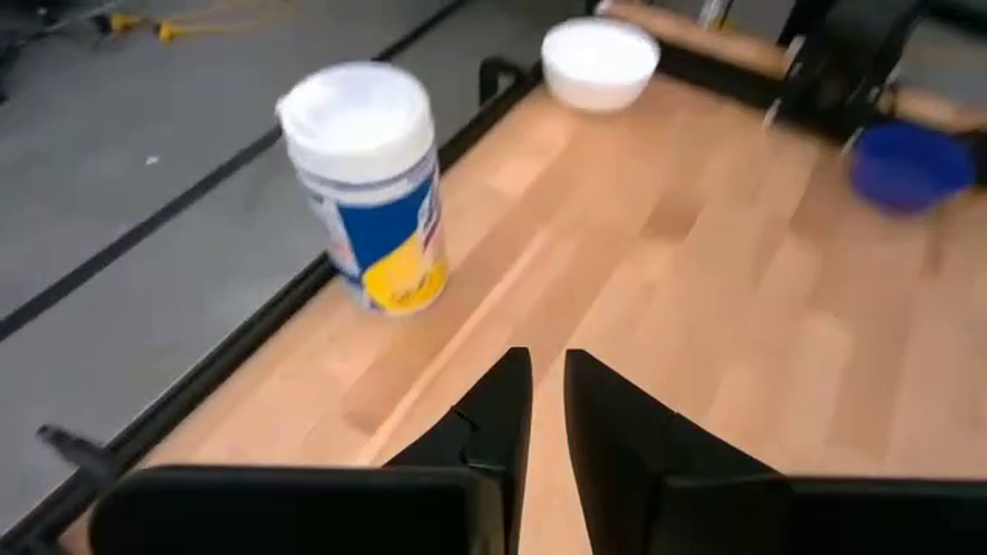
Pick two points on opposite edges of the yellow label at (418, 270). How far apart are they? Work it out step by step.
True span ~ 7.6 cm
Edges: (377, 302), (442, 252)
Apparent span = sqrt((442 - 377)**2 + (302 - 252)**2) = 82 px
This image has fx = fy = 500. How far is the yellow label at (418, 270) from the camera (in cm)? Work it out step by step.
Depth = focal length * true span / apparent span = 500 * 7.6 / 82 = 46.3 cm
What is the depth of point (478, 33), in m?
2.458
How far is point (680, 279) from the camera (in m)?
0.531
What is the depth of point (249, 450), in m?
0.418
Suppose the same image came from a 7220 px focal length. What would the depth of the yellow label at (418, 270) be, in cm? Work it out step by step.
Depth = focal length * true span / apparent span = 7220 * 7.6 / 82 = 669.2 cm
